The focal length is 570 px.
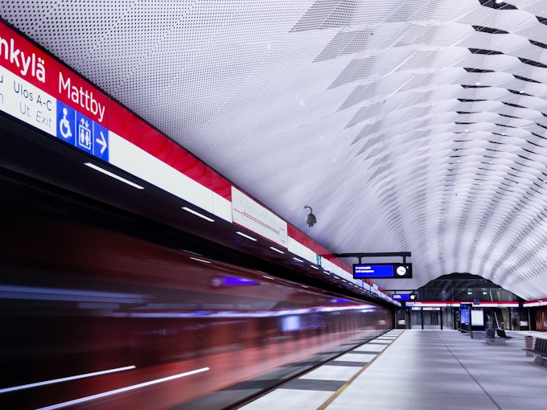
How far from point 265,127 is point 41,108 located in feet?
21.3

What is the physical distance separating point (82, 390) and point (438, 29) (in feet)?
40.0

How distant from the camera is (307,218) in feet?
56.8

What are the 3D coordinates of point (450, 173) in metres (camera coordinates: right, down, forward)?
(10.34, -1.86, 33.79)

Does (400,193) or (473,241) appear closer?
(400,193)

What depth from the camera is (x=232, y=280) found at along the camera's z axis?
42.2 feet

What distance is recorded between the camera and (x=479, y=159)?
108 feet

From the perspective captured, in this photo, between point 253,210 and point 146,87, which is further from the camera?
point 253,210

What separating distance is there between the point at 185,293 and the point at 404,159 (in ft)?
55.6

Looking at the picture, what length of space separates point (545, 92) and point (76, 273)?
2207 centimetres

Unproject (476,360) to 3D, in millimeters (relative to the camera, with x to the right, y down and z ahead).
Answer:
(8667, 6649, 24584)

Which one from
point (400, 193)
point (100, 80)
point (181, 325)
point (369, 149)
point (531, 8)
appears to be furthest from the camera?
point (400, 193)

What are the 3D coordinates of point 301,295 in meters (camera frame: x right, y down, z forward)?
(1.05, 3.43, 21.70)

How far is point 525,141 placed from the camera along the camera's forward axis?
3080 cm

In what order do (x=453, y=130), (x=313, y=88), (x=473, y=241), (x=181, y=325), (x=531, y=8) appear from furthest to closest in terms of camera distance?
(x=473, y=241), (x=453, y=130), (x=531, y=8), (x=313, y=88), (x=181, y=325)

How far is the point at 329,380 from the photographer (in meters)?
16.2

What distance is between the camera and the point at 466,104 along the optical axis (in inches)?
892

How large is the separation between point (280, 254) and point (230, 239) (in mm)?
4041

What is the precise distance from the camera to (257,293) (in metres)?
15.1

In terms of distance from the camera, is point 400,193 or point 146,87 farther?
point 400,193

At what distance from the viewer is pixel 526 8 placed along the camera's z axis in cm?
1560

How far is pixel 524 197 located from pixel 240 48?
135 feet

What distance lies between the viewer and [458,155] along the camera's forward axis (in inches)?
1188
